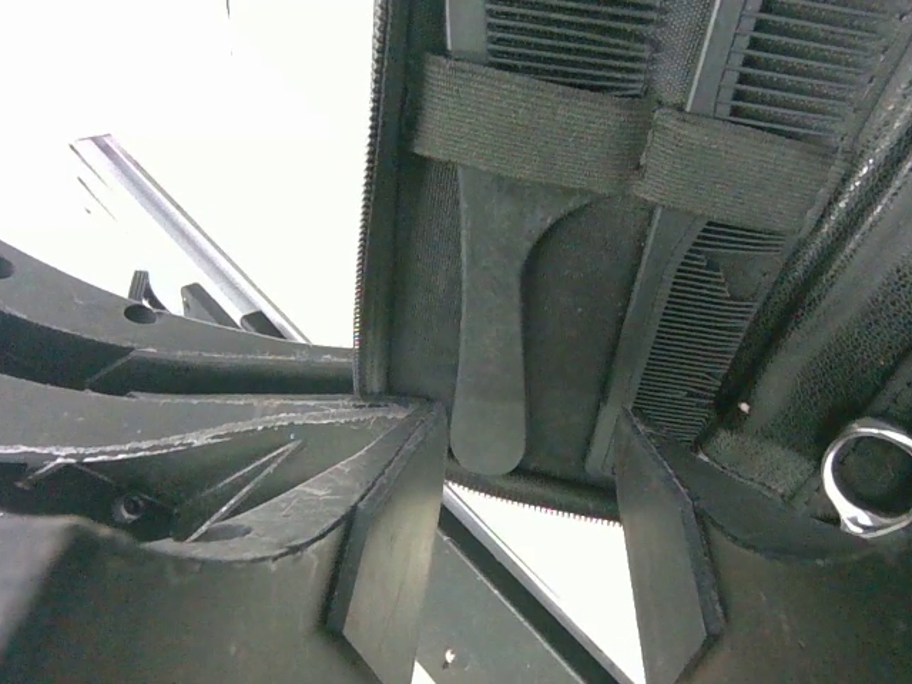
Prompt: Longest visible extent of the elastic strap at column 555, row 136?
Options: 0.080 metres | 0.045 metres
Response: 0.080 metres

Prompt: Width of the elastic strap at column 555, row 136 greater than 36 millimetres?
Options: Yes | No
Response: No

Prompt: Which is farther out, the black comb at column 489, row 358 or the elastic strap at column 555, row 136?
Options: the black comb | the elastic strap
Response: the black comb

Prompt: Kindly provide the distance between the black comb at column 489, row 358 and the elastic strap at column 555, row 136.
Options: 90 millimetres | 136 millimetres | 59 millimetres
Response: 59 millimetres

